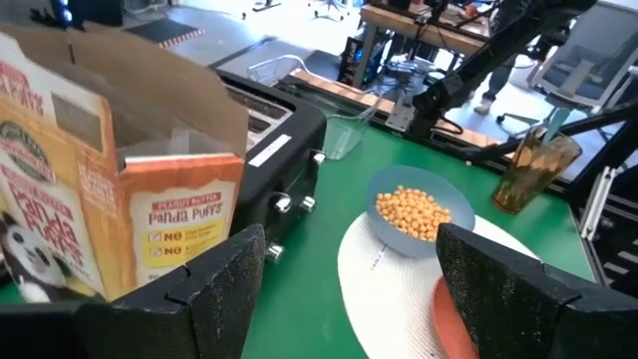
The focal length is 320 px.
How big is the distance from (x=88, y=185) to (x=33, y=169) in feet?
0.174

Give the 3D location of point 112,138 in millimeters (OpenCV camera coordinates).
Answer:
(-95, -20, 145)

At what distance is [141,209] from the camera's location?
0.554ft

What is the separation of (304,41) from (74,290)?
365.3 cm

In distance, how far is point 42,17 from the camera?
2806 millimetres

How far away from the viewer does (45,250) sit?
244 millimetres

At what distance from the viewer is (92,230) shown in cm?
18.9

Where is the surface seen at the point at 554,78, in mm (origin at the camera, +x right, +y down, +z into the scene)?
(1797, -808, 2469)

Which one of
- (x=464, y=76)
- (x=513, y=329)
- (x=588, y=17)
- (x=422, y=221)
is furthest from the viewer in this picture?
(x=588, y=17)

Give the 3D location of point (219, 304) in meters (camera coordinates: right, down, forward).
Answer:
(-0.023, 0.027, 0.071)

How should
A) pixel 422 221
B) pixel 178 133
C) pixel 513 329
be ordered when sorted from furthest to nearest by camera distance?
pixel 422 221
pixel 178 133
pixel 513 329

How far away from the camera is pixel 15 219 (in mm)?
240

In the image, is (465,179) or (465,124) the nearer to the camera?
(465,179)

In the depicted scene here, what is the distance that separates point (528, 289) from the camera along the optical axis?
0.064 metres

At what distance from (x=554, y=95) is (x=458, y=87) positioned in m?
2.440

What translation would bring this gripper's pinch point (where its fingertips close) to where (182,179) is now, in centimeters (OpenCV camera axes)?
(-8.6, -2.1, 6.5)

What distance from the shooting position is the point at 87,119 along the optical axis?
0.146 meters

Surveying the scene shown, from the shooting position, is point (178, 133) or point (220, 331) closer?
point (220, 331)

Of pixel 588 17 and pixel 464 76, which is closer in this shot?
pixel 464 76

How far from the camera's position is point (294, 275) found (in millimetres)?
447

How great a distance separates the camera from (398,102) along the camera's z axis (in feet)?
2.912

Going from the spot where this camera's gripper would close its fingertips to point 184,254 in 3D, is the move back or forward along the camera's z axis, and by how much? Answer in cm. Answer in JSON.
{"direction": "forward", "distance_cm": 8.3}

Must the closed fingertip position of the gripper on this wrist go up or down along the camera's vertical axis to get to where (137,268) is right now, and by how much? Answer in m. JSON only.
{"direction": "down", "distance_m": 0.031}

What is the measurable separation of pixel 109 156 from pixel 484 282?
0.530 ft

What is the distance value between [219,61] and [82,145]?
2.910 metres

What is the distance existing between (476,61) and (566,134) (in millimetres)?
231

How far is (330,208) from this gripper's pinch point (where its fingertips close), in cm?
45.3
